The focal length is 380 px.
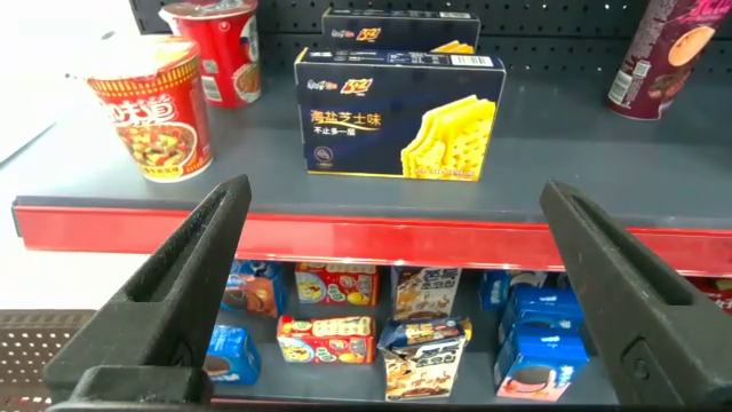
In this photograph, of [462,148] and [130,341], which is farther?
[462,148]

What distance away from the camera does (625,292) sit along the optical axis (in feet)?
0.271

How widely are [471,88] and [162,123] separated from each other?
8.88 inches

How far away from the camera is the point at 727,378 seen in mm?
62

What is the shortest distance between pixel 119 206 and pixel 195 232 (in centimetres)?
24.9

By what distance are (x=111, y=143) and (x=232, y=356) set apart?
1.047ft

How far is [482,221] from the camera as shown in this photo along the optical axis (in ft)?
0.919

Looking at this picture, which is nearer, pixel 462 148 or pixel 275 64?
pixel 462 148

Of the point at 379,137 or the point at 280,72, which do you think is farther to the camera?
the point at 280,72

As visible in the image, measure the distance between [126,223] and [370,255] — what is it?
196 mm

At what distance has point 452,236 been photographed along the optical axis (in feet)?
0.913

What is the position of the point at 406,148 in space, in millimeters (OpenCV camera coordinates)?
(32, -49, 293)

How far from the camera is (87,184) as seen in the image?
308 millimetres

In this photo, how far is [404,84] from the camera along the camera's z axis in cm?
26.3

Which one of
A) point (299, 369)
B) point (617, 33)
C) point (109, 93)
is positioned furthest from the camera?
point (299, 369)

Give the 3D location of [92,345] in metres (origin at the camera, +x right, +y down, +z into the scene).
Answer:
(-0.049, 0.024, 0.066)

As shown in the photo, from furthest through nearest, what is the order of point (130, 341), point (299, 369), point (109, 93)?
point (299, 369)
point (109, 93)
point (130, 341)

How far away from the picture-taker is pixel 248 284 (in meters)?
0.603

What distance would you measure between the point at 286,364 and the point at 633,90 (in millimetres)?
582

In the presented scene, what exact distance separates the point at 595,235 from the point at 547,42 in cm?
44.0

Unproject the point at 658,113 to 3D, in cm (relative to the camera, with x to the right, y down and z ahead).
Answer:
(32.3, -10.6, 40.5)

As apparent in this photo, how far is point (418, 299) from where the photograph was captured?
1.931 feet

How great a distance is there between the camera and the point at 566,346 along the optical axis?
1.591 feet
